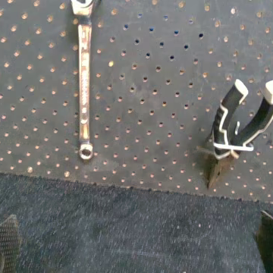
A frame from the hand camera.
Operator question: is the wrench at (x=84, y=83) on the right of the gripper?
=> No.
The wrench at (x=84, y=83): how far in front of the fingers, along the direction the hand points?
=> 200 mm.
